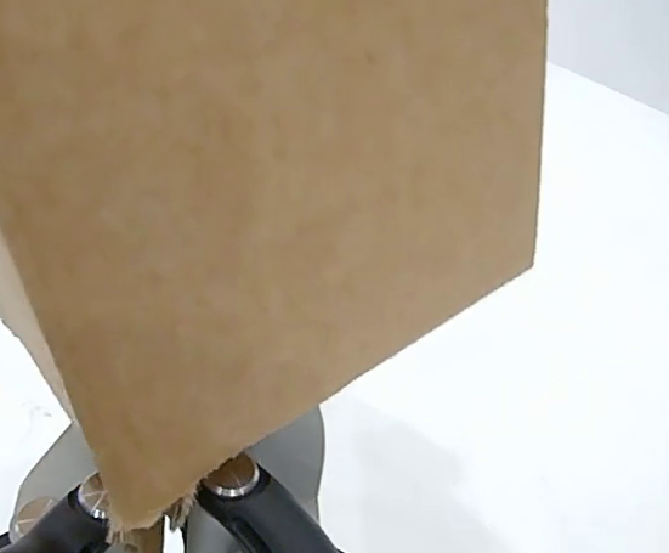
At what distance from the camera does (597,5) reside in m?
1.801

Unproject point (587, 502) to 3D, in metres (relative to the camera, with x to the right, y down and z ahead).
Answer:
(0.095, 0.090, 0.242)

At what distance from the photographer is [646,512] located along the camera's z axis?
0.789 ft

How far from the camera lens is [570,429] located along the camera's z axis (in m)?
0.263

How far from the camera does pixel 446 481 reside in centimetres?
24.7

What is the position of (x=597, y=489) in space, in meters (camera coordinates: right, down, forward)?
(0.100, 0.086, 0.246)

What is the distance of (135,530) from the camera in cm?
7.9

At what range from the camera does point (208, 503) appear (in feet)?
0.275

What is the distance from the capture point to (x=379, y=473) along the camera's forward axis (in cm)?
25.0

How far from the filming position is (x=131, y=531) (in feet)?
0.260

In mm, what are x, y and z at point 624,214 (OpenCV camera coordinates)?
(145, -28, 344)

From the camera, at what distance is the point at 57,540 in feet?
0.235

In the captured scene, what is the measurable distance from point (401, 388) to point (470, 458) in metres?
0.042
